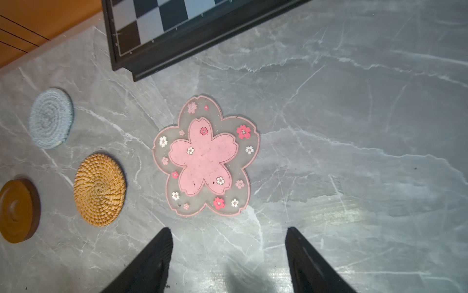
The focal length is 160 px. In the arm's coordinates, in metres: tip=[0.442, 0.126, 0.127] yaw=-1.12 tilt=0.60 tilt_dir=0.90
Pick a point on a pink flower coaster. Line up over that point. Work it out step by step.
Pink flower coaster: pixel (203, 151)
Going straight down, the gripper lands at: (252, 191)
Offset right in the picture ≈ -0.066 m
Offset up in the picture ≈ 0.047 m
Picture right, in the arm's axes = (cos(yaw), sin(yaw)) = (cos(-1.12), sin(-1.12)) = (0.436, -0.900)
Picture up, in the arm's axes = (-sin(yaw), cos(yaw)) = (0.900, 0.436)
Move = offset right × picture right + offset up × picture up = -0.066 × (0.436, -0.900) + 0.047 × (0.900, 0.436) = (0.014, 0.080) m
Goal = tip + move = (0.442, 0.126) + (0.014, 0.080) = (0.456, 0.206) m
Length of the move = √(0.014² + 0.080²) = 0.081 m
Lined up before moving (within 0.02 m)? 0.081 ≥ 0.02, so no
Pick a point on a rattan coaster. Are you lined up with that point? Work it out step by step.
Rattan coaster: pixel (100, 187)
Going straight down, the gripper lands at: (252, 191)
Offset right in the picture ≈ -0.243 m
Offset up in the picture ≈ -0.006 m (measured parallel to the ground, though from here the point appears above the landing spot)
Picture right, in the arm's axes = (cos(yaw), sin(yaw)) = (cos(-1.12), sin(-1.12)) = (0.436, -0.900)
Picture up, in the arm's axes = (-sin(yaw), cos(yaw)) = (0.900, 0.436)
Move = offset right × picture right + offset up × picture up = -0.243 × (0.436, -0.900) + (-0.006) × (0.900, 0.436) = (-0.111, 0.216) m
Goal = tip + move = (0.442, 0.126) + (-0.111, 0.216) = (0.331, 0.342) m
Length of the move = √((-0.111)² + 0.216²) = 0.243 m
Lined up (within 0.02 m)? 0.243 ≥ 0.02, so no
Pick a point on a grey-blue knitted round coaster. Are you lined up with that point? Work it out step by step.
Grey-blue knitted round coaster: pixel (51, 116)
Going straight down, the gripper lands at: (252, 191)
Offset right in the picture ≈ -0.364 m
Offset up in the picture ≈ 0.108 m
Picture right, in the arm's axes = (cos(yaw), sin(yaw)) = (cos(-1.12), sin(-1.12)) = (0.436, -0.900)
Picture up, in the arm's axes = (-sin(yaw), cos(yaw)) = (0.900, 0.436)
Move = offset right × picture right + offset up × picture up = -0.364 × (0.436, -0.900) + 0.108 × (0.900, 0.436) = (-0.062, 0.375) m
Goal = tip + move = (0.442, 0.126) + (-0.062, 0.375) = (0.380, 0.501) m
Length of the move = √((-0.062)² + 0.375²) = 0.380 m
Lined up (within 0.02 m)? 0.380 ≥ 0.02, so no
